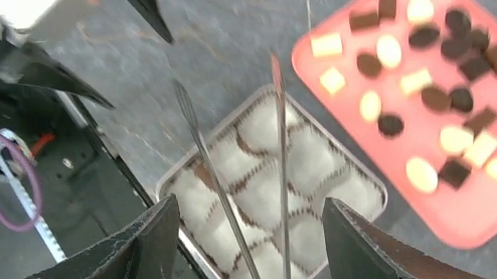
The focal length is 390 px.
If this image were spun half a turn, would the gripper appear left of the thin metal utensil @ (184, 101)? Yes.
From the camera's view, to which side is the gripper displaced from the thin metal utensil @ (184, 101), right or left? Right.
